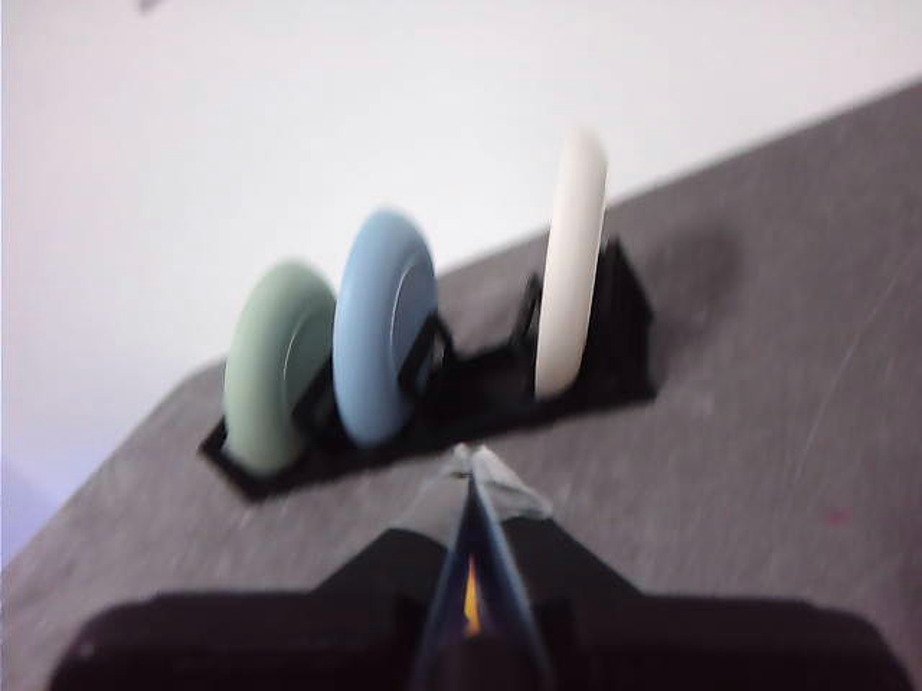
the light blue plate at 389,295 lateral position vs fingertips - Left by 59 mm.
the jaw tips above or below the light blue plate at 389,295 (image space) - Below.
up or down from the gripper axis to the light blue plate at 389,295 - Down.
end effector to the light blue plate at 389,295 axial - 333 mm.
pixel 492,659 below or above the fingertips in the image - Below.
